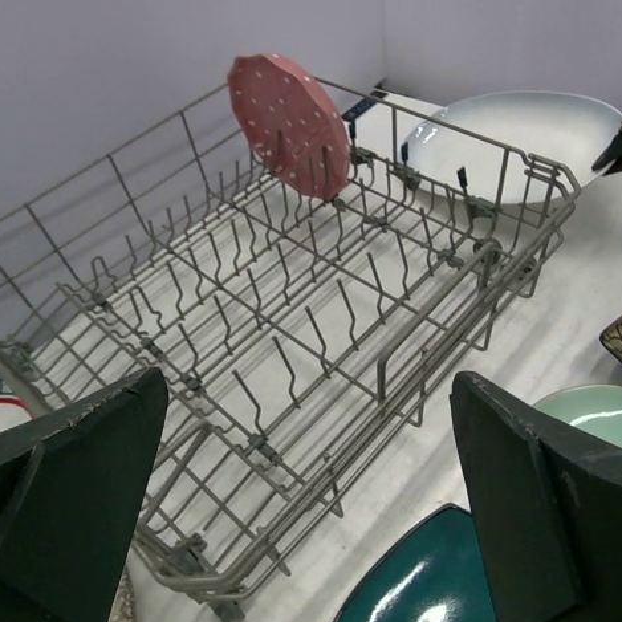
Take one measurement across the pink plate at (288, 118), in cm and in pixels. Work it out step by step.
Physical size ≈ 18.7 cm
Edges: (257, 55), (330, 199)
Apparent size = √((330 − 257)² + (199 − 55)²) = 161 px
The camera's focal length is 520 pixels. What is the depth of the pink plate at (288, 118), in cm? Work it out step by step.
Depth = focal length × physical size / apparent size = 520 × 18.7 / 161 = 60.4 cm
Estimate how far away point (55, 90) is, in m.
0.54
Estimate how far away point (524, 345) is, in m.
0.56
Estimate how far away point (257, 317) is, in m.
0.60
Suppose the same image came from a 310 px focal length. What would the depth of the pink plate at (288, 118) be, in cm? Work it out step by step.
Depth = focal length × physical size / apparent size = 310 × 18.7 / 161 = 36.0 cm
